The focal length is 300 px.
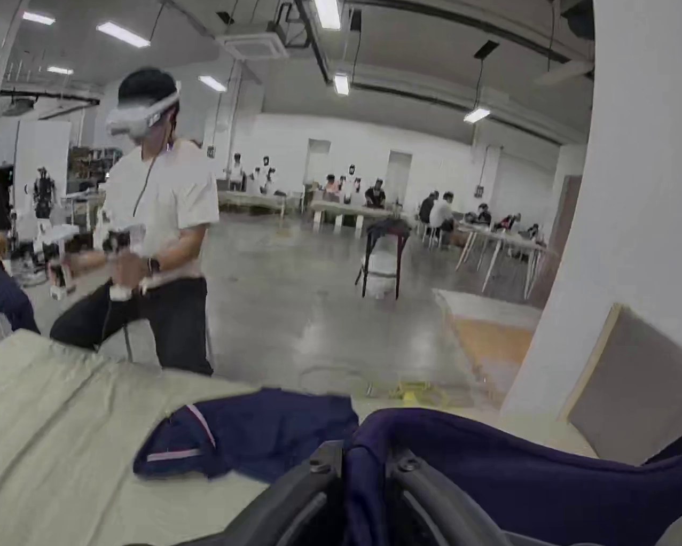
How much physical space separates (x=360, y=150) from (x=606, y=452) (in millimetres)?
7509

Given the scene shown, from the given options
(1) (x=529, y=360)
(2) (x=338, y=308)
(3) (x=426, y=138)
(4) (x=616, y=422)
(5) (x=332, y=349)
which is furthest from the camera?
(3) (x=426, y=138)

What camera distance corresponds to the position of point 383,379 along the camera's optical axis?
160.9 centimetres

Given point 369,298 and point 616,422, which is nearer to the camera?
point 616,422

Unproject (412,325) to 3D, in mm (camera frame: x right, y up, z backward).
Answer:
(576, -420, -2389)

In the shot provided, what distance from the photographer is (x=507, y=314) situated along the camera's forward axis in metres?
2.871

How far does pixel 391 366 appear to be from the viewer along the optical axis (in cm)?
174.9

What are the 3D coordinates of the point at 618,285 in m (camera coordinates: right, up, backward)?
(0.874, 0.001, -0.699)

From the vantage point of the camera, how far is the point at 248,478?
1.441 feet

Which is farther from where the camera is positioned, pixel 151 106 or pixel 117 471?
pixel 151 106

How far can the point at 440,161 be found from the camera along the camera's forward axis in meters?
7.078

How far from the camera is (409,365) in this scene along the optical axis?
1786mm

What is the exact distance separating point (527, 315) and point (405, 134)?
220.56 inches

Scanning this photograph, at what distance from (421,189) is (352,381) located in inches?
258.91

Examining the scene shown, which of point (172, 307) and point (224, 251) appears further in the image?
point (224, 251)

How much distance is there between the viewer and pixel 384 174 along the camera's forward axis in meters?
7.237

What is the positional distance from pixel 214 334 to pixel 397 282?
65.59 inches

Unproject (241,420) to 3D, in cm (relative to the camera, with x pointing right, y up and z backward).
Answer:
(-19.7, -27.6, -51.5)

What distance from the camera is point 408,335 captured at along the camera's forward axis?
219.4cm

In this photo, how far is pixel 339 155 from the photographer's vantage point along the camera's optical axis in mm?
7187

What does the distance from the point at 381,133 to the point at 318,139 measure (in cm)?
152.7

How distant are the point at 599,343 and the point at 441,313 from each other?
2127mm

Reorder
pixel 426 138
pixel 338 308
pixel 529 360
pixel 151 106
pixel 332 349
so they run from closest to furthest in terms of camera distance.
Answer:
pixel 151 106 < pixel 529 360 < pixel 332 349 < pixel 338 308 < pixel 426 138
